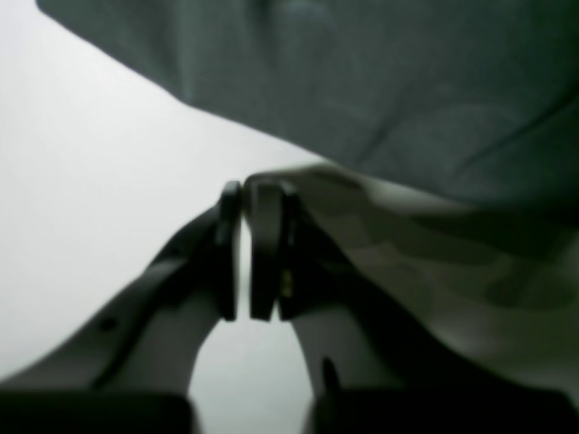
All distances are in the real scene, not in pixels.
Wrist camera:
the spot at pixel [503, 324] / the spot at pixel [381, 233] distance:
2.8 inches.
range to the spot at pixel [381, 233]:
5.3 inches.
measured distance the spot at pixel [528, 263] to the spot at pixel [443, 282]:
1.2 inches.
distance from camera to the spot at pixel [528, 263]:
5.4 inches.
the spot at pixel [476, 249] distance to camera:
5.3 inches.
